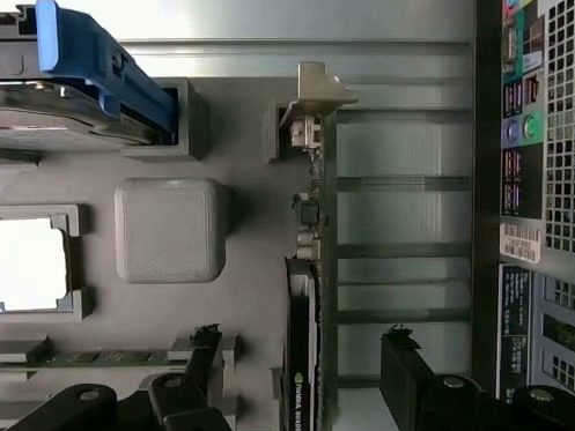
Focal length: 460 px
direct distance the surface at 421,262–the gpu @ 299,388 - 118 mm
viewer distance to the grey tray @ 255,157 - 260 mm
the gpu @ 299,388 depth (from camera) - 193 mm
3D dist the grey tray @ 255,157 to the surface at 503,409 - 191 mm
